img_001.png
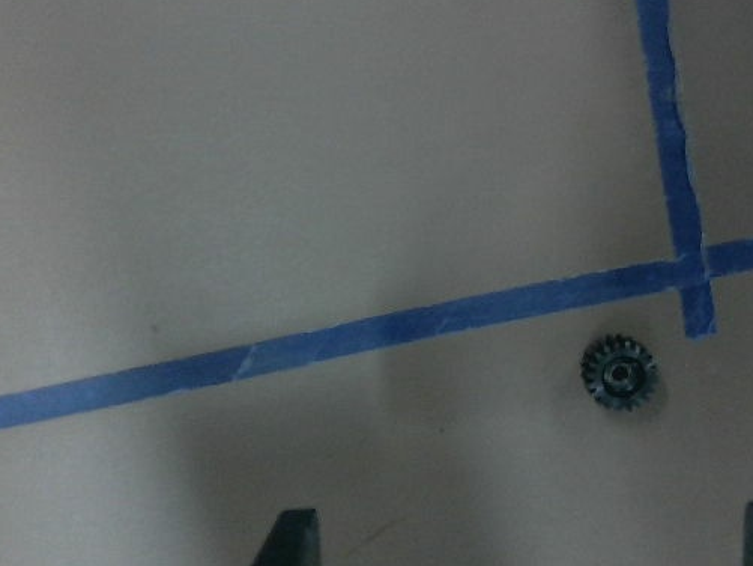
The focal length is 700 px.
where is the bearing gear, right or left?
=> right
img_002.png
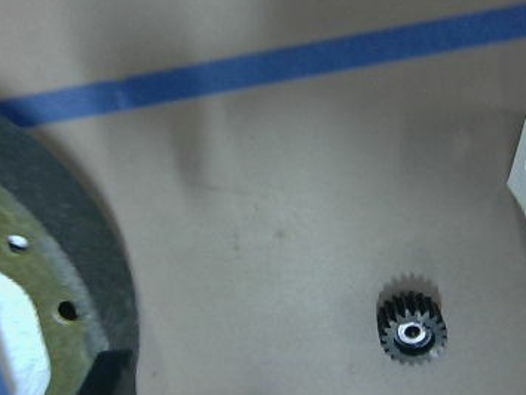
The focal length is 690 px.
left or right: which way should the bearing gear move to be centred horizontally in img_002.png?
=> left
